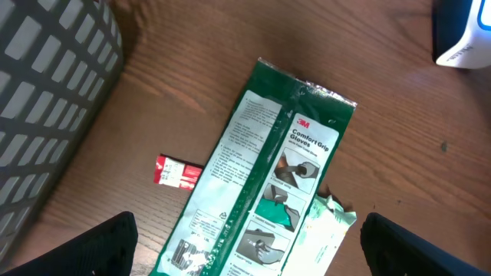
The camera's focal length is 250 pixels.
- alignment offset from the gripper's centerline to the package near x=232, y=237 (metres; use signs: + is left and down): (0.016, 0.152)
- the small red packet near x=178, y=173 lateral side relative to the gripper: left
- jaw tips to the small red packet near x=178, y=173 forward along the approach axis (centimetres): 18.7
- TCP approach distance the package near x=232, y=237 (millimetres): 133
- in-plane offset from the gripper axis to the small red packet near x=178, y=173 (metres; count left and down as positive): (0.085, 0.103)
